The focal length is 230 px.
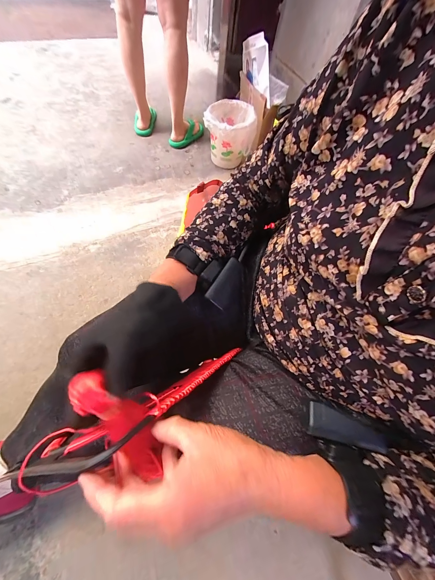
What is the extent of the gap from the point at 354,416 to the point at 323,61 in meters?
1.345

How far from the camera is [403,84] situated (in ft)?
0.529

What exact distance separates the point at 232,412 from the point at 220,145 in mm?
1150

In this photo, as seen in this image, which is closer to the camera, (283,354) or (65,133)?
(283,354)

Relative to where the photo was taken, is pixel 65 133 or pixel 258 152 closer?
pixel 258 152

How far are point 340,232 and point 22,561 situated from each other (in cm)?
92.6

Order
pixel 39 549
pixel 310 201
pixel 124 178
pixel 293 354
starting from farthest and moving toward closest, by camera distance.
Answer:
pixel 124 178 → pixel 39 549 → pixel 293 354 → pixel 310 201

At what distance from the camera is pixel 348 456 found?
21.1cm

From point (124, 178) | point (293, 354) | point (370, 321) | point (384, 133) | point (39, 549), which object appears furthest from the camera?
point (124, 178)

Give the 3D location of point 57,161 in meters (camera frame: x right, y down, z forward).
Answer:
(-0.780, -0.628, 1.138)

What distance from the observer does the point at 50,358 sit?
72.7 cm

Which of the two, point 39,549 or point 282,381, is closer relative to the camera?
point 282,381

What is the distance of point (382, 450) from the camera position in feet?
0.701

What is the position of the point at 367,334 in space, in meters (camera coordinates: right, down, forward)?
(0.130, 0.039, 0.202)

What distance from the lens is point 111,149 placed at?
122.1cm

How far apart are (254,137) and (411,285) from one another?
123.4 centimetres

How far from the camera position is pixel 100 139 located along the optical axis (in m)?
1.230

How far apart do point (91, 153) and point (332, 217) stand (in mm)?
1395

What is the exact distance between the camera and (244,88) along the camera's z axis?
114.2cm

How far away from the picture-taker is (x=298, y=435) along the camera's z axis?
0.277 m

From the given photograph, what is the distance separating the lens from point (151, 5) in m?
1.440

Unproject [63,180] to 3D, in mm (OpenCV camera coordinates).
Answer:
(-736, -521, 1114)

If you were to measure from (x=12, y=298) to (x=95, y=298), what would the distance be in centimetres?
27.9
